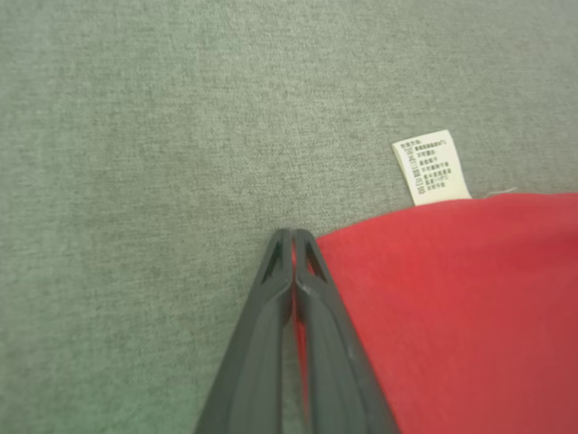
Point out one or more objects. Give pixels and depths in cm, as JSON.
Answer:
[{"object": "label", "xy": [431, 166], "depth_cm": 12.2}]

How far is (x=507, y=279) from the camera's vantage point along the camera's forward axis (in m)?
0.114

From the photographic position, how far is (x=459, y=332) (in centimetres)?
10.5

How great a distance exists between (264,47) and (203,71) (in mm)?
27

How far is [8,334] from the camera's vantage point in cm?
7.1

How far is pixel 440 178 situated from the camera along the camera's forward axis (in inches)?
4.77

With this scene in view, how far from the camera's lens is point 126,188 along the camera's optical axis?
0.288 ft

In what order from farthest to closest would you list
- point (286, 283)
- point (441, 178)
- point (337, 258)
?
point (441, 178) > point (337, 258) > point (286, 283)

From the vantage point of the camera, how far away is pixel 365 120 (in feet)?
0.385

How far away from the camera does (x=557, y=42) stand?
7.03 inches

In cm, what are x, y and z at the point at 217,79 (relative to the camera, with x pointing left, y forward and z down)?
(2.6, 10.5, -4.9)

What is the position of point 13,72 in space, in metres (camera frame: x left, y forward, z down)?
(0.088, 0.088, -0.046)

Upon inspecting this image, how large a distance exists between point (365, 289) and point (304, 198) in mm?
38

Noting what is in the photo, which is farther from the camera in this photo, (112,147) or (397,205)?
(397,205)

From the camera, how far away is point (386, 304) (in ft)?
0.333

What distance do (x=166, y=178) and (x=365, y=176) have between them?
0.071 m

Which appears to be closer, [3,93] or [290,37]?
[3,93]
